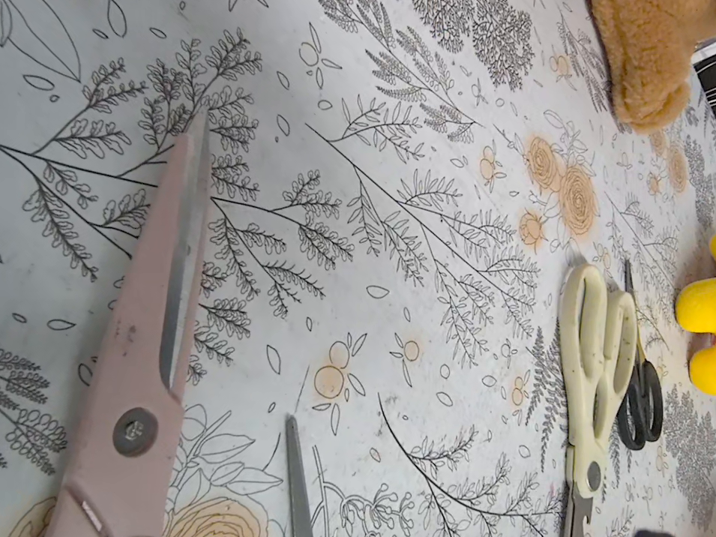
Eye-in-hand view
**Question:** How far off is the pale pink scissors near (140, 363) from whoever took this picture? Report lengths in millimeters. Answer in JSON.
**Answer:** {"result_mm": 138}

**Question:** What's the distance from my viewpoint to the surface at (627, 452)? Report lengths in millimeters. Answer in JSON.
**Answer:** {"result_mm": 326}

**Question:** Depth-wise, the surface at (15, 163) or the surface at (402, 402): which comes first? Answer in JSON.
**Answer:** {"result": "surface at (15, 163)"}

